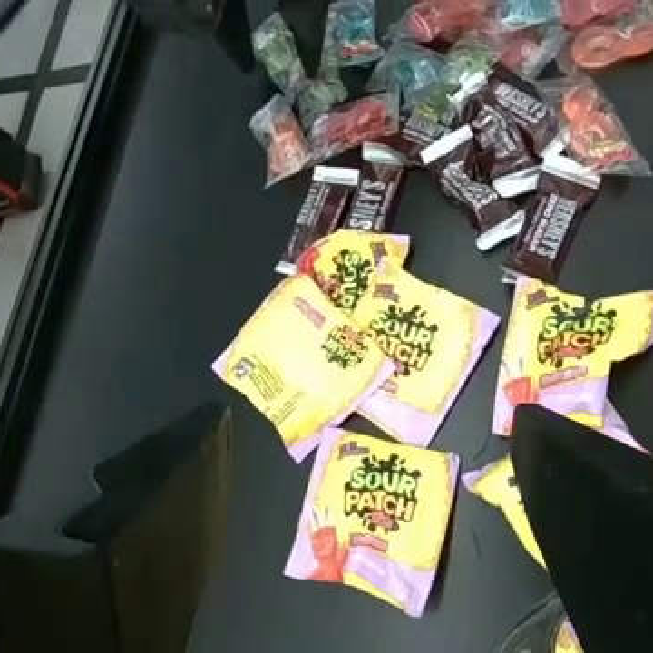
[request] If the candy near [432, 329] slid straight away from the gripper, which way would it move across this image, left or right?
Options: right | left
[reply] right
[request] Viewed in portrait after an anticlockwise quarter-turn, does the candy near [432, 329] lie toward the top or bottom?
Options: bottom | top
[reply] top
